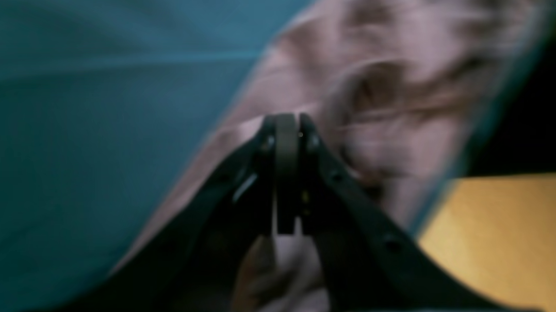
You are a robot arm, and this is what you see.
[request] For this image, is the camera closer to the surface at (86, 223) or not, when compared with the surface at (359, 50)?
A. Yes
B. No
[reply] A
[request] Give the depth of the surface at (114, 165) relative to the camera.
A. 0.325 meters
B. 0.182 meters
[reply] B
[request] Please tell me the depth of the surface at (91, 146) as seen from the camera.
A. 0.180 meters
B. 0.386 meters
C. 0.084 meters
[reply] A
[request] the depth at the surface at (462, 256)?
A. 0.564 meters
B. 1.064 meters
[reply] B
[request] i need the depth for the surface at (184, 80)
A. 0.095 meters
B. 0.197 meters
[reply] B
